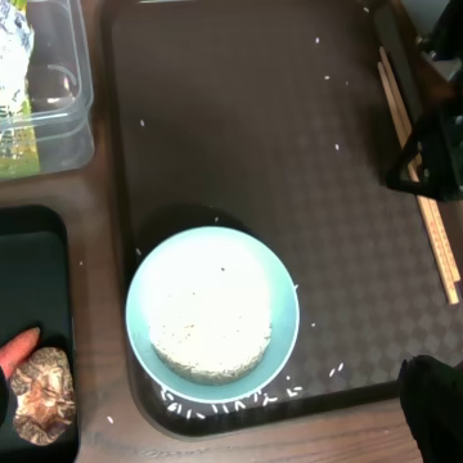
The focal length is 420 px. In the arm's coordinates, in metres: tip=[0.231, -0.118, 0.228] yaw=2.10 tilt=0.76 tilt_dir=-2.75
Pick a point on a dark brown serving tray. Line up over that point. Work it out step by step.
Dark brown serving tray: pixel (255, 136)
Spot straight below the gripper: (164, 365)
Offset right in the image: about 0.076 m
Offset up in the image: about 0.198 m
Image right, in the arm's axes = (cos(yaw), sin(yaw)) = (cos(2.10), sin(2.10)) = (-0.505, 0.863)
Image up, in the arm's axes = (-sin(yaw), cos(yaw)) = (-0.863, -0.505)
Move = offset right * image right + offset up * image up = 0.076 * (-0.505, 0.863) + 0.198 * (-0.863, -0.505) = (-0.209, -0.034) m
Target = tip + move = (0.231, -0.118) + (-0.209, -0.034) = (0.022, -0.152) m
Distance to move = sqrt((-0.209)^2 + (-0.034)^2) = 0.212 m
Lined up before moving (within 0.02 m)? 0.212 >= 0.02, so no
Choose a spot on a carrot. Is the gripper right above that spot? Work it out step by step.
Carrot: pixel (17, 349)
Spot straight below the gripper: (164, 365)
Offset right in the image: about -0.103 m
Offset up in the image: about 0.010 m
Image right, in the arm's axes = (cos(yaw), sin(yaw)) = (cos(2.10), sin(2.10)) = (-0.505, 0.863)
Image up, in the arm's axes = (-sin(yaw), cos(yaw)) = (-0.863, -0.505)
Move = offset right * image right + offset up * image up = -0.103 * (-0.505, 0.863) + 0.010 * (-0.863, -0.505) = (0.043, -0.094) m
Target = tip + move = (0.231, -0.118) + (0.043, -0.094) = (0.274, -0.212) m
Distance to move = sqrt(0.043^2 + (-0.094)^2) = 0.103 m
Lined up (within 0.02 m)? 0.103 >= 0.02, so no
